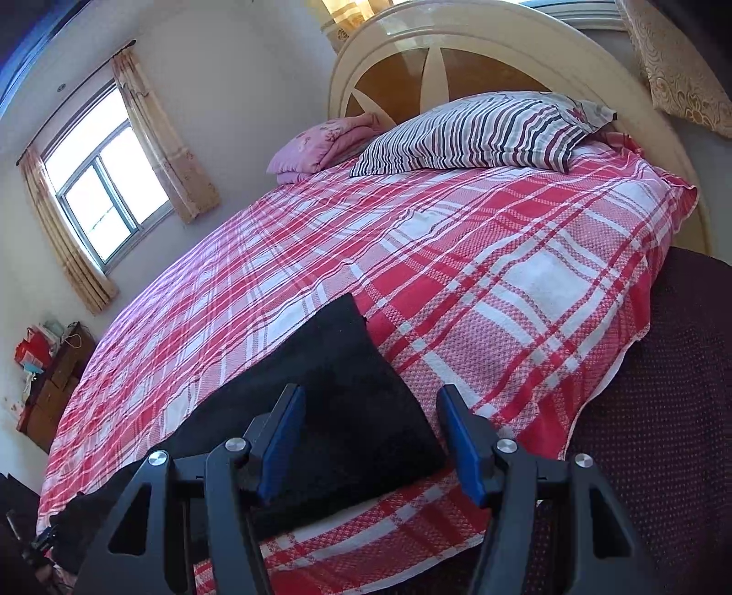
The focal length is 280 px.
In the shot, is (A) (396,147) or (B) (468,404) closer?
(B) (468,404)

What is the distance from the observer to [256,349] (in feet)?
0.82

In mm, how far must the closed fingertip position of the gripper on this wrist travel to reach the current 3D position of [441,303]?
70

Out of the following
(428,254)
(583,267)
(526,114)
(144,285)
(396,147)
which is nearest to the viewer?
(583,267)

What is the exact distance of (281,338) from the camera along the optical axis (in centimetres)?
24.5

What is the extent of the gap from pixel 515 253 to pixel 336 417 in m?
0.14

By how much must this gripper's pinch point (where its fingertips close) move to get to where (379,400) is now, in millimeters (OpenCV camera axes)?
(4, 2, -8)

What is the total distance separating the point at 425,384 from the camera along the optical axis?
0.14 metres

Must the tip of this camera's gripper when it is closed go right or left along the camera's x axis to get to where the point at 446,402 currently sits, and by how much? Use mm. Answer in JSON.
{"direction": "right", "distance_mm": 29}

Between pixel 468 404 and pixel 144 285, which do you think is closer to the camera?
pixel 468 404

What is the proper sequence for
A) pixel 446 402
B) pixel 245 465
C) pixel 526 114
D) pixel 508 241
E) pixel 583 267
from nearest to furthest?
pixel 245 465, pixel 446 402, pixel 583 267, pixel 508 241, pixel 526 114

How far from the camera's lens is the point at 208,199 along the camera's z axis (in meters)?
1.84

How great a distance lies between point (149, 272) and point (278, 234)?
210.6 centimetres

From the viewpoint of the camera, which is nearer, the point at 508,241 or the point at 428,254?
the point at 508,241

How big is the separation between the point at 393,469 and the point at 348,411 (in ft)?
0.11

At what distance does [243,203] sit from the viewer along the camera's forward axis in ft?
6.79

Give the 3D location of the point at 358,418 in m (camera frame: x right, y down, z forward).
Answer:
(-0.004, 0.046, 0.118)

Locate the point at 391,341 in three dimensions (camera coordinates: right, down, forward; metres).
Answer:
(0.014, 0.016, 0.166)

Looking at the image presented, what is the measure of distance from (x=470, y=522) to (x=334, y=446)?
0.234 ft

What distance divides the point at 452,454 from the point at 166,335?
2.003 feet

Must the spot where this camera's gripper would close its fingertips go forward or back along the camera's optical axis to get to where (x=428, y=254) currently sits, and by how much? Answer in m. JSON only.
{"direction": "forward", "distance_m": 0.093}

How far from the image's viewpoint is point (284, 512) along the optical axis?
10.1cm

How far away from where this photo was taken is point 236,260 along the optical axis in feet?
2.03

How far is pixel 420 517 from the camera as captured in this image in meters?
0.10

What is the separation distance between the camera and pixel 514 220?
7.36 inches

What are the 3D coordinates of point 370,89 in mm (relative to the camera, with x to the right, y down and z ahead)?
(13, -991, 935)

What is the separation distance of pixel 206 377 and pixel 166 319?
1.485 feet
